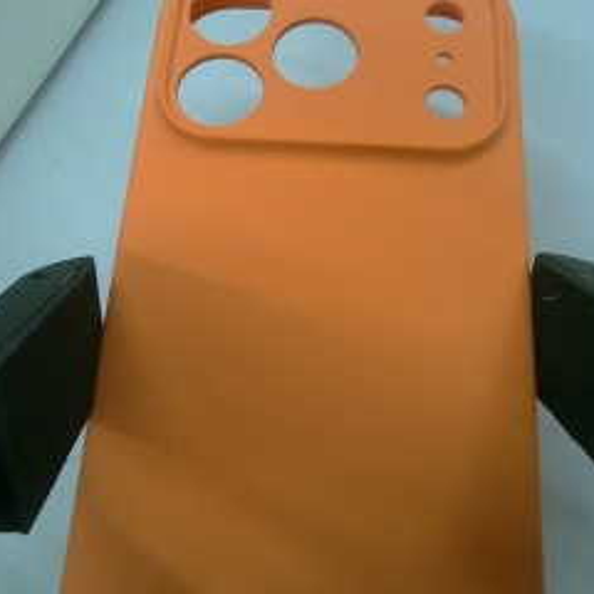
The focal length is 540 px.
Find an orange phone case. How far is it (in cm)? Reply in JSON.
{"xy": [308, 464], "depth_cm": 8.3}
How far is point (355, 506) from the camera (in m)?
0.081
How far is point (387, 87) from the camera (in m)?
0.095
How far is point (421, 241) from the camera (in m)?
0.089
